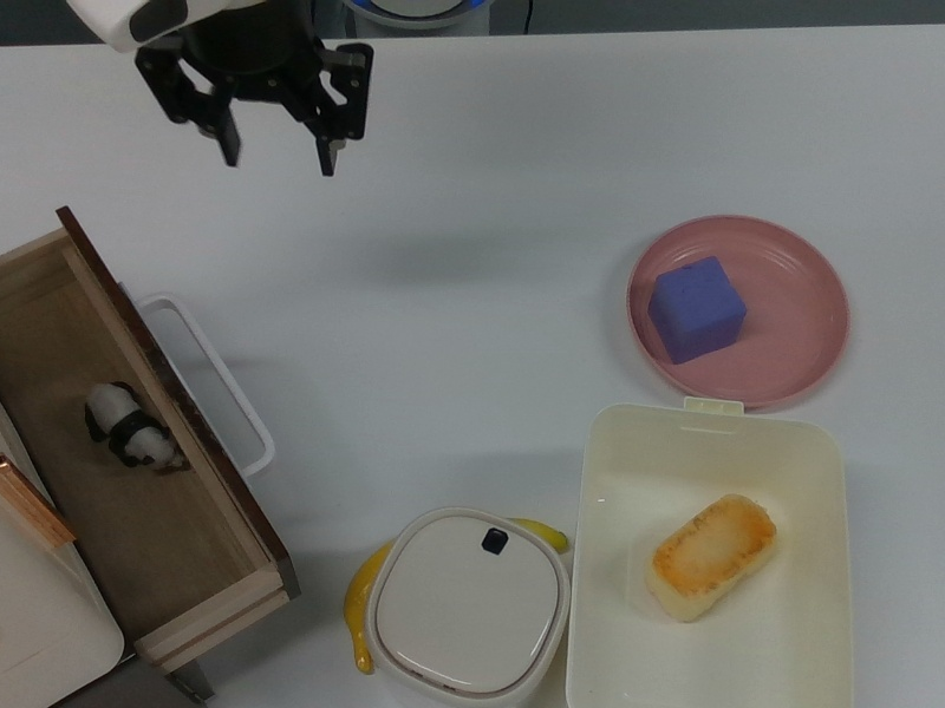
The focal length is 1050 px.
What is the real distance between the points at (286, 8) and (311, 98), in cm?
8.9
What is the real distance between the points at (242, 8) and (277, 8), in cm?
1.8
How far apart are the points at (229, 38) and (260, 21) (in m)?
0.020
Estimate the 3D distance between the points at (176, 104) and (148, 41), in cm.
4.3
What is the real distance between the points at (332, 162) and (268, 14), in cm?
15.1
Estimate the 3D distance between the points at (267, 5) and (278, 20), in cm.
1.3
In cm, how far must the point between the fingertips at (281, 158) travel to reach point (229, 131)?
3.9
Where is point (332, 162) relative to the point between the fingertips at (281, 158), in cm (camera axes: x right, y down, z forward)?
3.7, 0.6, -1.4
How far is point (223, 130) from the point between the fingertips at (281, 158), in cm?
4.8
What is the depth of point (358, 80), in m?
0.624
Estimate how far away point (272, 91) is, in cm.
62.9
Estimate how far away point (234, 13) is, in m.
0.555
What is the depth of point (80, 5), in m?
0.511
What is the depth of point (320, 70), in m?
0.626
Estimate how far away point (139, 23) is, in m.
0.518
